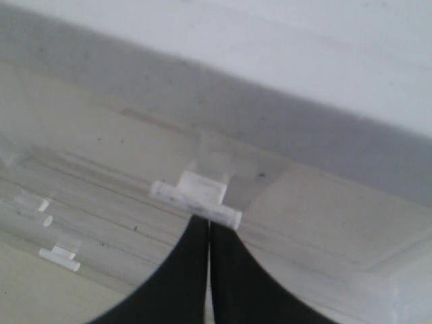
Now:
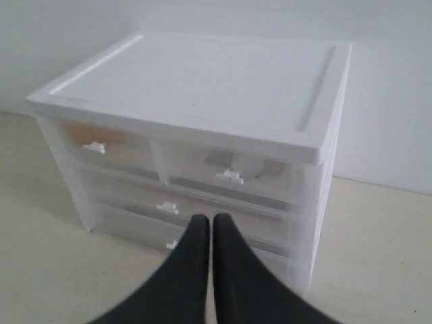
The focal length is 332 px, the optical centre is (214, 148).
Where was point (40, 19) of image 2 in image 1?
out of view
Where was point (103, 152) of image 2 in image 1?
out of view
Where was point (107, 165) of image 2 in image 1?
out of view
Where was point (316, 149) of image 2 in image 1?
out of view
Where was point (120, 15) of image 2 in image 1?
out of view
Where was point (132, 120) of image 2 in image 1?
out of view
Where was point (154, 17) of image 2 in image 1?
out of view
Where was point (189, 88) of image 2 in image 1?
out of view
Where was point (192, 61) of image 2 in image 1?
out of view
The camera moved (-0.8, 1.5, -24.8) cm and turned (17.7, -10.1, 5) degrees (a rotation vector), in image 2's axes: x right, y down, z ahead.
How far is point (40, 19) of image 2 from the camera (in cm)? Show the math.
Match in image 1: out of view, so can't triangulate
Estimated depth ≈ 69.1 cm
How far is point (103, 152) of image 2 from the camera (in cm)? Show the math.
Match in image 1: out of view, so can't triangulate
Estimated depth ≈ 43.2 cm
